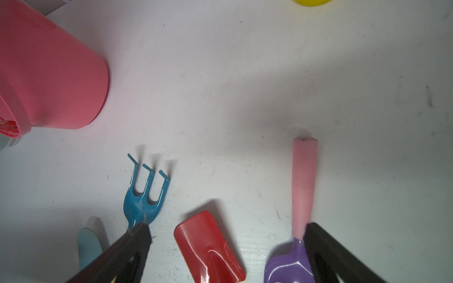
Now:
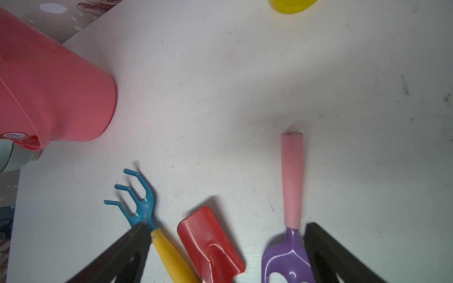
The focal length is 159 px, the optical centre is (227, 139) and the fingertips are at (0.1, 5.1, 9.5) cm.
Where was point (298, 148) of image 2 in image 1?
[311, 156]
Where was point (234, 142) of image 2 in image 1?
[240, 142]
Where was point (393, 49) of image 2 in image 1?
[420, 56]
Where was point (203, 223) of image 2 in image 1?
[202, 228]
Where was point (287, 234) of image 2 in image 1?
[294, 245]
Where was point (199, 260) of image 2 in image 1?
[196, 265]
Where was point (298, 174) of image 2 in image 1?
[310, 183]
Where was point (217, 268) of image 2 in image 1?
[215, 275]
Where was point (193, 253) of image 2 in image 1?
[189, 258]
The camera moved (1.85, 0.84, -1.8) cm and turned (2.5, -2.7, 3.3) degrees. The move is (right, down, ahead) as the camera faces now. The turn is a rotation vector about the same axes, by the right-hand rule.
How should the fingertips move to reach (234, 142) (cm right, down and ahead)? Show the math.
Same point in image 1: (240, 142)
Lens distortion: small
Without the rotation = (240, 142) rotated by (-2.5, 2.7, -3.3) degrees = (248, 148)
Parallax in x = 248 - 234 = 14 px
Pixels from centre = 248 - 227 = 21 px
Depth = (focal length × move right - pixels from centre × move ahead) / parallax = (159 × 1.85 - 21 × (-1.8)) / 14 = (294.15 - (-37.8)) / 14 = 331.95 / 14 = 23.7 cm
Right of the camera ≈ 1.1 cm
Down from the camera ≈ 0.3 cm
From the fingertips = (right, down, depth) - fingertips = (1.1, 0.3, 23.7) - (0.1, 5.1, 9.5) = (1.0, -4.8, 14.2) cm
Between the fingers? no
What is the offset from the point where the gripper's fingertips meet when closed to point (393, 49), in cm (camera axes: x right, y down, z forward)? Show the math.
Same point in image 1: (420, 56)
Lens distortion: small
Without the rotation = (420, 56) rotated by (-2.5, 2.7, -3.3) degrees = (429, 49)
Parallax in x = 429 - 393 = 36 px
Pixels from centre = 429 - 227 = 202 px
Depth = (focal length × move right - pixels from centre × move ahead) / parallax = (159 × 1.85 - 202 × (-1.8)) / 36 = (294.15 - (-363.6)) / 36 = 657.75 / 36 = 18.3 cm
Right of the camera ≈ 19.2 cm
Down from the camera ≈ -9.8 cm
From the fingertips = (right, down, depth) - fingertips = (19.2, -9.8, 18.3) - (0.1, 5.1, 9.5) = (19.1, -14.9, 8.8) cm
Between the fingers? no
